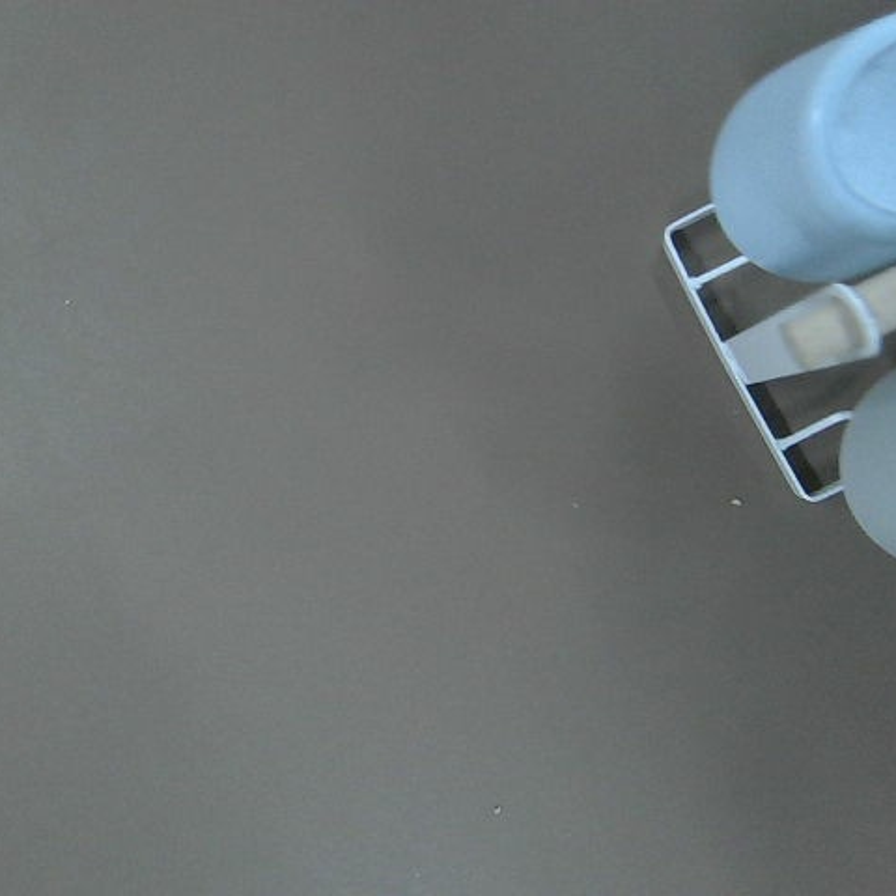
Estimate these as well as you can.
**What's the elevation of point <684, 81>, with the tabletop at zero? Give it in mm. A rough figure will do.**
0 mm

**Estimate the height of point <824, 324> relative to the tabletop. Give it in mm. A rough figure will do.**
171 mm

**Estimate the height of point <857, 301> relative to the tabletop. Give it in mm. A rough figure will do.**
176 mm

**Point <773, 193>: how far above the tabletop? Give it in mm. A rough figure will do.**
131 mm

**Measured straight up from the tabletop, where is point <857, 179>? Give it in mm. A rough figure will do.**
155 mm

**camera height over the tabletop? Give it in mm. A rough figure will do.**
397 mm

